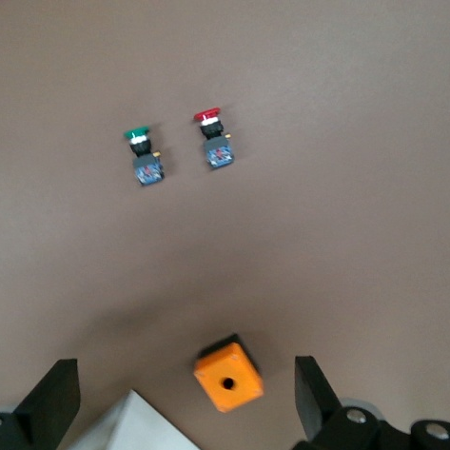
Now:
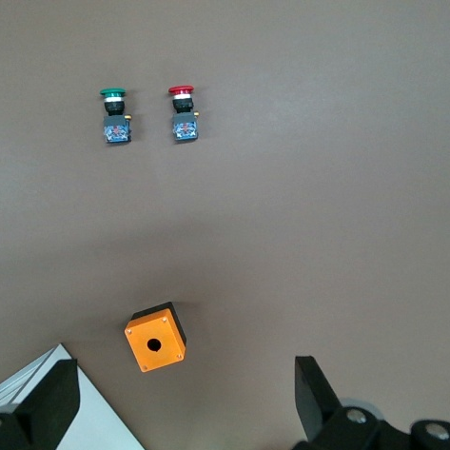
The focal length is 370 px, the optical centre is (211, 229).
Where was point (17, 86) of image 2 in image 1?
[41, 145]
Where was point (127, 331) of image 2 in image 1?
[197, 373]
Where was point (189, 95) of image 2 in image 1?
[217, 118]
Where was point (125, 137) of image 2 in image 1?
[158, 176]
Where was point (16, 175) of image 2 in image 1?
[58, 233]
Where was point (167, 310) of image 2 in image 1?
[235, 344]
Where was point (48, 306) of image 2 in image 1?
[115, 356]
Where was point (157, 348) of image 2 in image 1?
[232, 387]
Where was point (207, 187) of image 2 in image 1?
[254, 210]
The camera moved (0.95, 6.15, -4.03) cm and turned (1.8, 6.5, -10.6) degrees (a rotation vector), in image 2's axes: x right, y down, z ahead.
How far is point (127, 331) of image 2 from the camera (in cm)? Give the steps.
Match in image 1: (197, 373)
Lens distortion: small
Corrected for the turn = (197, 373) rotated by (-1.8, -6.5, 10.6) degrees = (126, 380)
Shift in y = 380 - 331 = 49 px
Pixels from centre = 380 - 229 = 151 px
Depth = (focal length * move down - pixels from centre * move ahead) / shift = (370 * 6.15 - 151 * (-4.03)) / 49 = (2275.5 - (-608.53)) / 49 = 2884.03 / 49 = 58.9 cm
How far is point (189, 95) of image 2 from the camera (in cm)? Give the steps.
Match in image 1: (217, 118)
Lens distortion: small
Corrected for the turn = (217, 118) rotated by (-1.8, -6.5, 10.6) degrees = (194, 129)
Shift in y = 129 - 95 = 34 px
Pixels from centre = 129 - 229 = -100 px
Depth = (focal length * move down - pixels from centre * move ahead) / shift = (370 * 6.15 - (-100) * (-4.03)) / 34 = (2275.5 - 403) / 34 = 1872.5 / 34 = 55.1 cm
